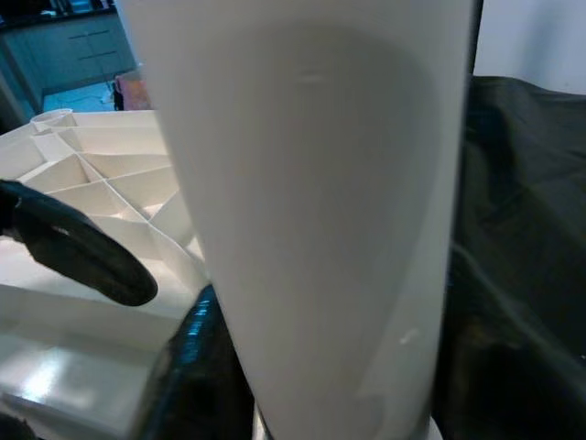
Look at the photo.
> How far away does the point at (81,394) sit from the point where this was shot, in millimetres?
188
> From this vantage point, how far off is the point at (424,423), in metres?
0.063
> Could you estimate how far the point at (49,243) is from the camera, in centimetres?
16.4
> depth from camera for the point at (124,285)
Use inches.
6.8
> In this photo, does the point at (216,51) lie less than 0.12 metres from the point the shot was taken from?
Yep.
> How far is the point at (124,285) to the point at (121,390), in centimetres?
6.0
